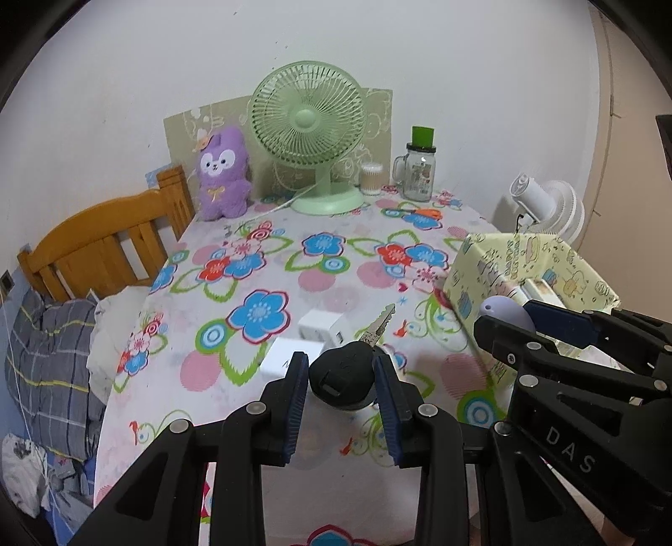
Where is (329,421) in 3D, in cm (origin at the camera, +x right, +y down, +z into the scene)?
(-0.8, 11.7, 21.6)

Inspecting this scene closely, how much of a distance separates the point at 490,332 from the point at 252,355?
0.24m

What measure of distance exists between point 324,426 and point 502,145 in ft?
3.06

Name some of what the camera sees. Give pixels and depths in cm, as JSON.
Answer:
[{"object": "key", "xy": [342, 373], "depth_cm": 11.7}]

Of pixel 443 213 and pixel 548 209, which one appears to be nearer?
pixel 443 213

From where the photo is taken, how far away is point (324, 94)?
338 millimetres

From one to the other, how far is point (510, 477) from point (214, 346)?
0.31 m

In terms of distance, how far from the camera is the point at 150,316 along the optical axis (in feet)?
1.05

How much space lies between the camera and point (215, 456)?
6.2 centimetres

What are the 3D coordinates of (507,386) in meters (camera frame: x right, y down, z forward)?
(0.171, 0.094, 0.208)

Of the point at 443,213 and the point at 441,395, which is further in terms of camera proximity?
the point at 443,213

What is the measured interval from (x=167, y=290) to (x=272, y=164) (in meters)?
0.42

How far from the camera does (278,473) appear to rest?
177mm

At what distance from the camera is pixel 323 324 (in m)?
0.24

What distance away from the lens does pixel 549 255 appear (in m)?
0.30

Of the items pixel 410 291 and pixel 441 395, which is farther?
pixel 410 291

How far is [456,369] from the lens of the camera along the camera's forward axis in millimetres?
249

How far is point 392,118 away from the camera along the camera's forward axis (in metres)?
0.56
